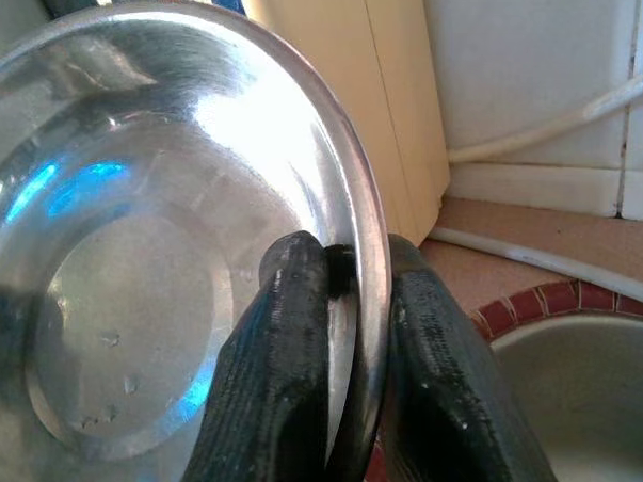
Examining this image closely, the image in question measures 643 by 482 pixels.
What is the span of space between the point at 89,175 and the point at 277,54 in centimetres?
9.3

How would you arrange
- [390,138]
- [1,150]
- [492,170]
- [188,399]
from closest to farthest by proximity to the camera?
[188,399]
[1,150]
[390,138]
[492,170]

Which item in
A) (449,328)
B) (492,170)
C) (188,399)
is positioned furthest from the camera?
(492,170)

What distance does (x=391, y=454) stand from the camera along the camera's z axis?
0.220 feet

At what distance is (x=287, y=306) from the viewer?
0.065 m

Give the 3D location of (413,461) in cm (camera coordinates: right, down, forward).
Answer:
(1.4, 3.3, 6.2)

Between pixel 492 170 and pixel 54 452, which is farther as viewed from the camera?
pixel 492 170

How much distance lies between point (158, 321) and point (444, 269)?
8.76 inches

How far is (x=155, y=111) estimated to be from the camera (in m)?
0.140

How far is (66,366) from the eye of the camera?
5.43 inches

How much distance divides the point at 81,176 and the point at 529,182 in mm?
300

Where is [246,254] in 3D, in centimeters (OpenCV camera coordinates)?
(-2.2, 0.4, 12.3)

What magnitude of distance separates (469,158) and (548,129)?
63 millimetres

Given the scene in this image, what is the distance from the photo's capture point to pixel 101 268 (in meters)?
0.144

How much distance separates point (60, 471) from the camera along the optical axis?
128 mm

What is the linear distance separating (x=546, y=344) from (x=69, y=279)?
0.251 meters

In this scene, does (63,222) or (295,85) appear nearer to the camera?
(295,85)

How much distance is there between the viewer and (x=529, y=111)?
29.2 cm

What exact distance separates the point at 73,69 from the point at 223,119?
0.184 feet

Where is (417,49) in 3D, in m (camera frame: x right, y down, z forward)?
(0.067, -0.134, 0.292)

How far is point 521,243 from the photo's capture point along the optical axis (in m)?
0.301

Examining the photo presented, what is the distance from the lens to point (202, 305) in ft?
0.413

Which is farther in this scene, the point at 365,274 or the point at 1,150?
the point at 1,150
